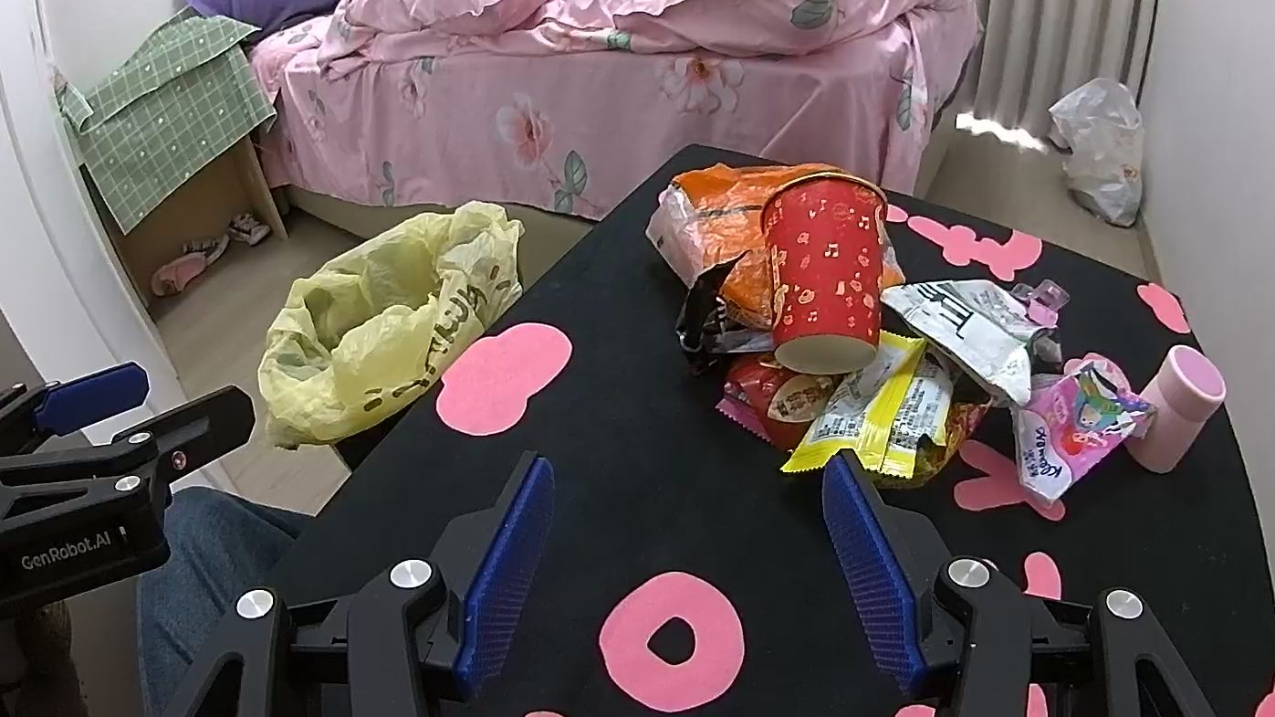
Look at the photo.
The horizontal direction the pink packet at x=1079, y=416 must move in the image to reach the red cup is left.
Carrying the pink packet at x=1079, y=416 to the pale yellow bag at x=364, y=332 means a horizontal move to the left in the frame.
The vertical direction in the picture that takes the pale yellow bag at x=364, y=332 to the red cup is up.
